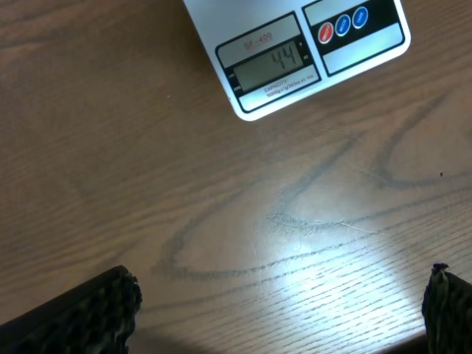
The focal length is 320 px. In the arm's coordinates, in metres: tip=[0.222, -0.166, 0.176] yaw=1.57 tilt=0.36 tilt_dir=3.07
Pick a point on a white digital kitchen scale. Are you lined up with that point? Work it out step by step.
White digital kitchen scale: at (287, 45)
Where the gripper would land: (277, 195)
Offset right in the image ≈ 0.007 m
Offset up in the image ≈ 0.121 m
Image right, in the arm's axes = (cos(yaw), sin(yaw)) = (cos(1.57), sin(1.57)) = (0.001, 1.000)
Image up, in the arm's axes = (-sin(yaw), cos(yaw)) = (-1.000, 0.001)
Move = offset right × image right + offset up × image up = 0.007 × (0.001, 1.000) + 0.121 × (-1.000, 0.001) = (-0.121, 0.007) m
Target = tip + move = (0.222, -0.166) + (-0.121, 0.007) = (0.101, -0.159) m
Distance to move = √((-0.121)² + 0.007²) = 0.121 m
Lined up (within 0.02 m)? 0.121 ≥ 0.02, so no
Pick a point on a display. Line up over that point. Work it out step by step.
Display: at (278, 62)
Where the gripper would land: (277, 195)
Offset right in the image ≈ 0.001 m
Offset up in the image ≈ 0.109 m
Image right, in the arm's axes = (cos(yaw), sin(yaw)) = (cos(1.57), sin(1.57)) = (0.001, 1.000)
Image up, in the arm's axes = (-sin(yaw), cos(yaw)) = (-1.000, 0.001)
Move = offset right × image right + offset up × image up = 0.001 × (0.001, 1.000) + 0.109 × (-1.000, 0.001) = (-0.109, 0.001) m
Target = tip + move = (0.222, -0.166) + (-0.109, 0.001) = (0.113, -0.165) m
Distance to move = √((-0.109)² + 0.001²) = 0.109 m
Lined up before moving (within 0.02 m)? 0.109 ≥ 0.02, so no
